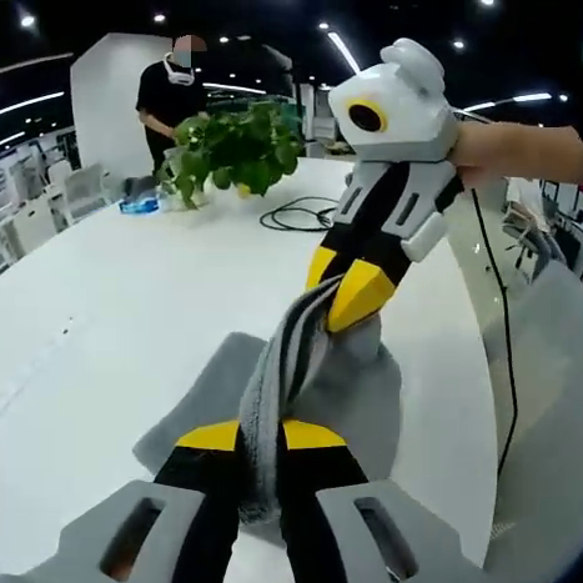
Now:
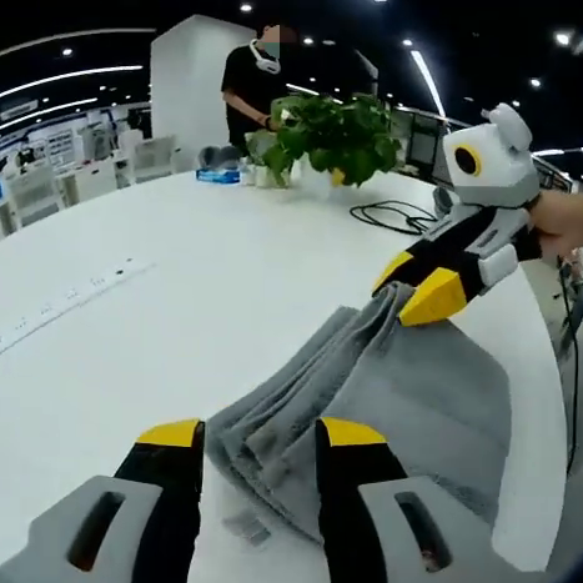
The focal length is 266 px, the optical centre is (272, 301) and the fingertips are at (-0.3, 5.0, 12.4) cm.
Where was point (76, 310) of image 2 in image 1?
[45, 369]
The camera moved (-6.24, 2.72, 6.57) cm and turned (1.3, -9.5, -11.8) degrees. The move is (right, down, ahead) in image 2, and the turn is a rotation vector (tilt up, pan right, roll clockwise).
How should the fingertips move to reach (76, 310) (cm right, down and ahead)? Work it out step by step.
Same point in image 1: (45, 369)
Lens distortion: too large to triangulate
Estimated depth ~ 25.1 cm
Right of the camera ~ -23.1 cm
Down from the camera ~ 1.1 cm
Offset = (right, down, depth) - fingertips = (-23.1, 1.1, 25.1) - (-0.3, 5.0, 12.4) = (-22.8, -3.9, 12.7) cm
Would the fingertips close on that exact spot? no
